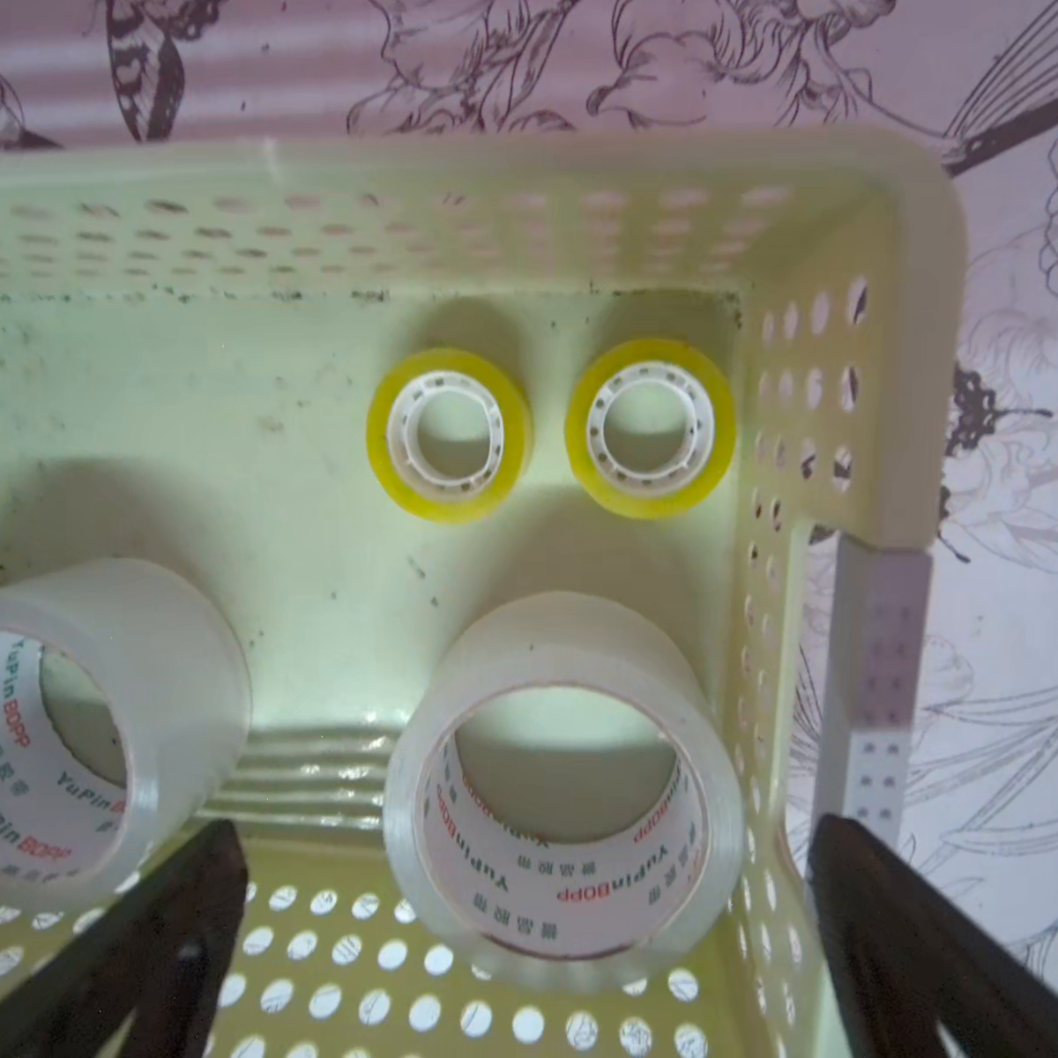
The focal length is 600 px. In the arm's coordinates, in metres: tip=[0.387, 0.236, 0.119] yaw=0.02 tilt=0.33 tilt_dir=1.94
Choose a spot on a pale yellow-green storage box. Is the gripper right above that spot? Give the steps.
Pale yellow-green storage box: at (108, 339)
Where the gripper would land: (561, 689)
Error right in the image ≈ -0.155 m
Error up in the image ≈ 0.089 m
Image right, in the arm's axes = (cos(yaw), sin(yaw)) = (cos(0.02), sin(0.02)) = (1.000, 0.020)
Image up, in the arm's axes = (-sin(yaw), cos(yaw)) = (-0.020, 1.000)
Move = error right * image right + error up * image up = -0.155 * (1.000, 0.020) + 0.089 * (-0.020, 1.000) = (-0.157, 0.086) m
Goal = tip + move = (0.387, 0.236) + (-0.157, 0.086) = (0.230, 0.322) m
Length of the move = sqrt((-0.157)^2 + 0.086^2) = 0.179 m
Lined up (within 0.02 m)? 0.179 >= 0.02, so no
